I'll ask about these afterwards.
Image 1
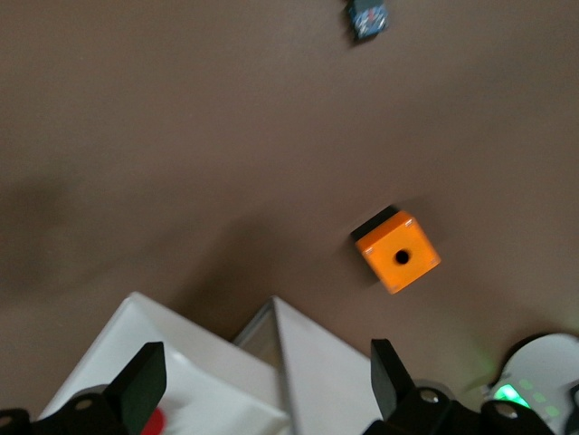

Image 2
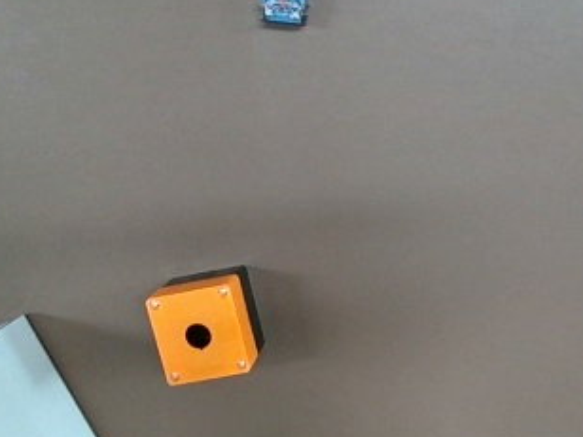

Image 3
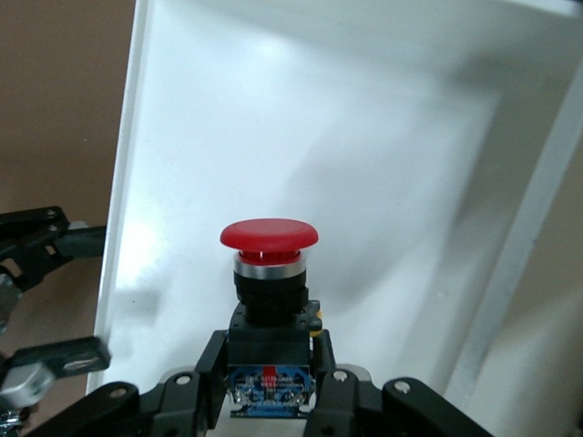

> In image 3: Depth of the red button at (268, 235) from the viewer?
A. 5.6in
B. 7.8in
A
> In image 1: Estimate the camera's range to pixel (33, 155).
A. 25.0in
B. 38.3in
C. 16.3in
C
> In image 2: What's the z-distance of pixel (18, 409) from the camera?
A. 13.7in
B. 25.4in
B
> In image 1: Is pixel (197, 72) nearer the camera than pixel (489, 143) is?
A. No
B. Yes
B
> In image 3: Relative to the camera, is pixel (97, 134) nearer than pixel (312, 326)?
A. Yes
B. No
B
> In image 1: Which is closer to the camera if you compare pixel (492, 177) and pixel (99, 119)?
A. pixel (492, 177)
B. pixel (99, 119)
B
